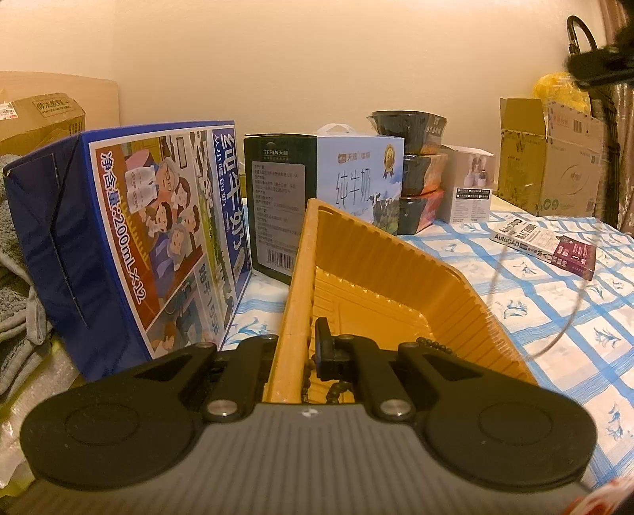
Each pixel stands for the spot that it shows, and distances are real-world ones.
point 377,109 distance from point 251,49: 57.0 centimeters
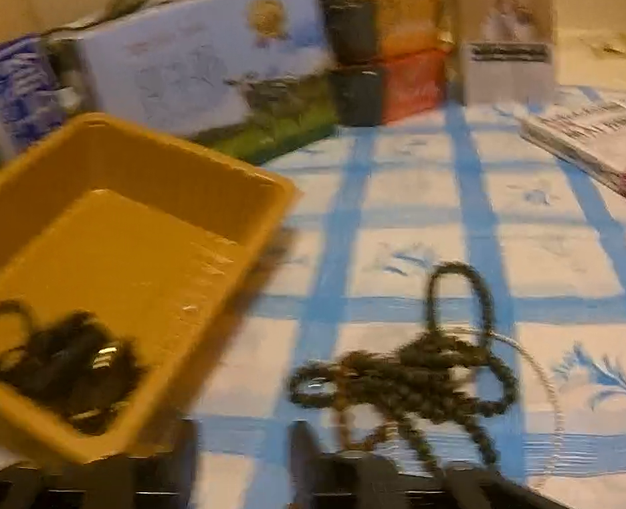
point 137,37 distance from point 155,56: 2.7 centimeters
